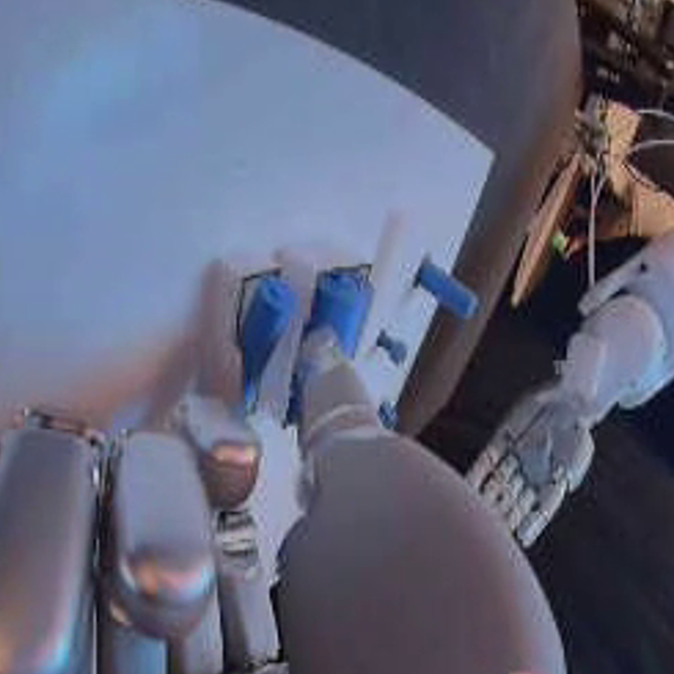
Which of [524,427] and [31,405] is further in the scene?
[524,427]

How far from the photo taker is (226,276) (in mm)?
129

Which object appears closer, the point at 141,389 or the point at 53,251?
the point at 53,251

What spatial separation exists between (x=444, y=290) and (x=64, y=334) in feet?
0.721

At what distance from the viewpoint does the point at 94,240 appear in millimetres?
84

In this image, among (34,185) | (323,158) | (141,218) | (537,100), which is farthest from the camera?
(537,100)

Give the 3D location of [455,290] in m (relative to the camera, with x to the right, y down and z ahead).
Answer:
(0.078, -0.027, 0.245)

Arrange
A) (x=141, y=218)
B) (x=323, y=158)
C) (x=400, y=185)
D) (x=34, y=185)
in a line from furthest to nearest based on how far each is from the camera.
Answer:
(x=400, y=185)
(x=323, y=158)
(x=141, y=218)
(x=34, y=185)

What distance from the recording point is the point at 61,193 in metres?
0.072

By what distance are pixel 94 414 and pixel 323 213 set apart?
0.111 metres

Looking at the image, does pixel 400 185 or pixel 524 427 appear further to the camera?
pixel 524 427

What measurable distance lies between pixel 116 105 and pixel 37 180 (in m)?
0.024

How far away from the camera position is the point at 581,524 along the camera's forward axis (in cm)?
128.5

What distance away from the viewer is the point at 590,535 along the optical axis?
126.1cm

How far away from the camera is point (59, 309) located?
0.265ft

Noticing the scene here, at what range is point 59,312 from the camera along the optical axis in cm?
8.1

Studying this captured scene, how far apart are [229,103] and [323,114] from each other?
0.043 m

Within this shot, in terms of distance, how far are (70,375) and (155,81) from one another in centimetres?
6.9

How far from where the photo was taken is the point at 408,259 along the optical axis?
0.252 meters

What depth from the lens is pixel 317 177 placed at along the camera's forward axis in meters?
0.148

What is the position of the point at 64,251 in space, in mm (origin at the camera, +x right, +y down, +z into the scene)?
(-66, -21, 77)

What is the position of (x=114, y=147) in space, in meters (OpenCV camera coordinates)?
(-0.052, -0.041, 0.079)

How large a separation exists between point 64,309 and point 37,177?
3.0 centimetres
